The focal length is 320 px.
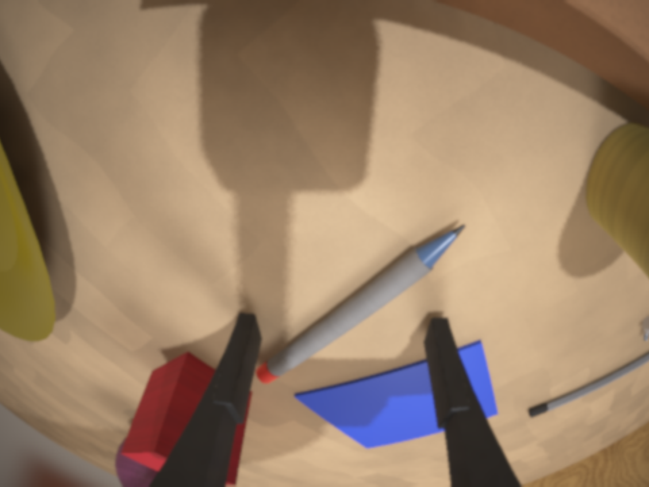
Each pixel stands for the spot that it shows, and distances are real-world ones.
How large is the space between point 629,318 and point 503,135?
0.15 meters

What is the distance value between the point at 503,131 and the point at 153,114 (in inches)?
3.77

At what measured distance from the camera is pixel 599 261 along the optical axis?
0.10 metres

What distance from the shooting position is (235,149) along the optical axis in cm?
8.1

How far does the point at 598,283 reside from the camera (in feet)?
0.34

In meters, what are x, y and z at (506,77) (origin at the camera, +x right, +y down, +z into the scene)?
(0.046, -0.043, 0.065)

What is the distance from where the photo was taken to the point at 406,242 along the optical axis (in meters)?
0.10

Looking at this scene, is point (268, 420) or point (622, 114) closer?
point (622, 114)

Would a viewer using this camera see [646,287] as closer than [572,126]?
No

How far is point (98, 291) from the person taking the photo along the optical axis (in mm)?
117

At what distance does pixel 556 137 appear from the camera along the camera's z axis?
7.2 cm

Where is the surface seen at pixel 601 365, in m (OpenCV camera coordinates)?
(0.182, 0.082, 0.144)

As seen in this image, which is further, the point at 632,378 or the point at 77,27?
the point at 632,378

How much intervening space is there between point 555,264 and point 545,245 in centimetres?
1.2

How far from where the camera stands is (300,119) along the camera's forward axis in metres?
0.08

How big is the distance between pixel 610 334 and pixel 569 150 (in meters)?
0.13

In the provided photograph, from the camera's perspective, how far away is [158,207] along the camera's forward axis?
0.302 feet
